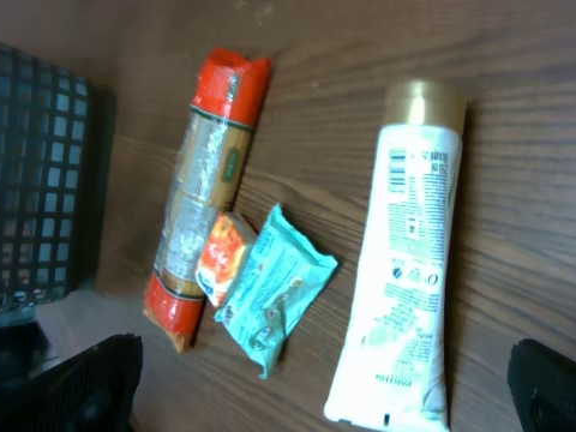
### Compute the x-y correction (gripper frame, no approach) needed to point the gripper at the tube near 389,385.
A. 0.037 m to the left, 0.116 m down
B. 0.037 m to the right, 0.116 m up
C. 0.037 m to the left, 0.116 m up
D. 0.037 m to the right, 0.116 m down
D. 0.037 m to the right, 0.116 m down

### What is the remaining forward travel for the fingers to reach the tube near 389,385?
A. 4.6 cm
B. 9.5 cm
B. 9.5 cm

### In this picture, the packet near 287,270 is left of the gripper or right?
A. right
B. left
B. left

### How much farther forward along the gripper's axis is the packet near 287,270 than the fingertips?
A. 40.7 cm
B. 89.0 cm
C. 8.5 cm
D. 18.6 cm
D. 18.6 cm

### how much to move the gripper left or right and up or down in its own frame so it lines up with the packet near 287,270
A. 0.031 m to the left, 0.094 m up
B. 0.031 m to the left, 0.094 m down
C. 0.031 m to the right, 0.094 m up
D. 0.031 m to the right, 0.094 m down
B. 0.031 m to the left, 0.094 m down

